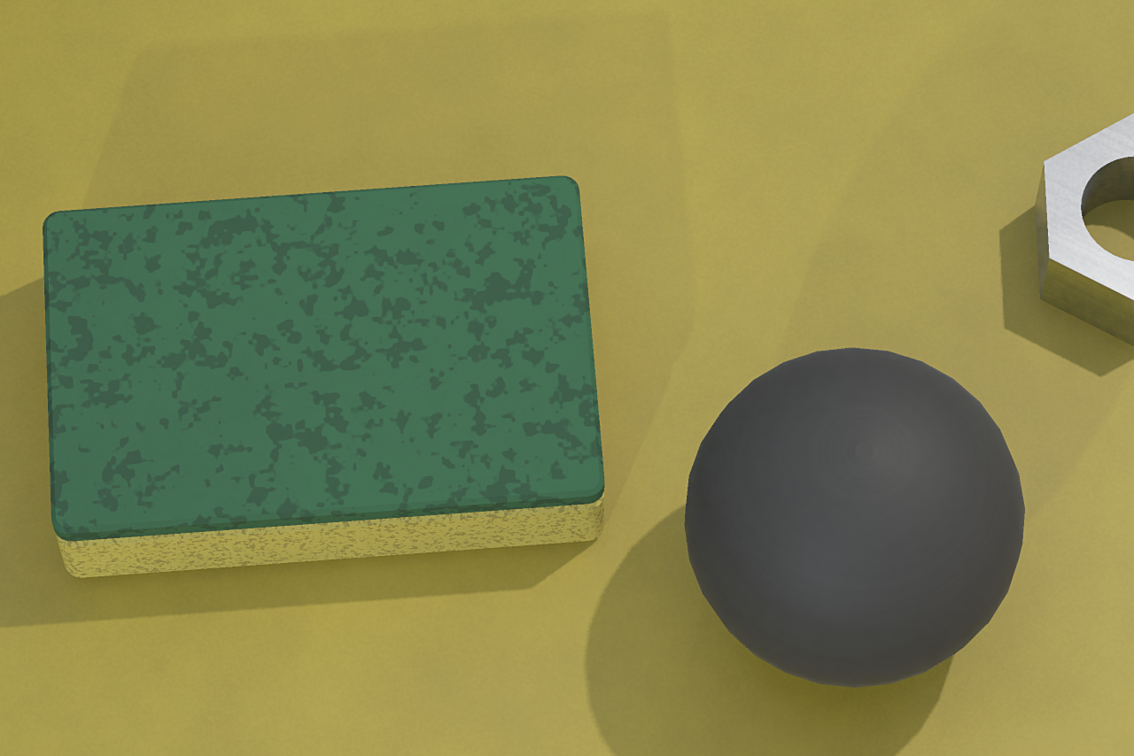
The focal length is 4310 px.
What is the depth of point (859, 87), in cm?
92.4
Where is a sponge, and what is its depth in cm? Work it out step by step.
Position in the image: (321, 376)
Endpoints: (48, 395), (593, 357)
Apparent span = √((593 − 48)² + (395 − 357)²) = 546 px
Physical span ≈ 11.0 cm
Depth = focal length × physical span / apparent span = 4310 × 11.0 / 546 = 86.8 cm
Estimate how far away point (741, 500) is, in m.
0.824
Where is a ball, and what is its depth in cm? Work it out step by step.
Position in the image: (854, 517)
Endpoints: (838, 685), (871, 349)
Apparent span = √((871 − 838)² + (685 − 349)²) = 338 px
Physical span ≈ 6.6 cm
Depth = focal length × physical span / apparent span = 4310 × 6.6 / 338 = 84.2 cm
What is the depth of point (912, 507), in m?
0.815
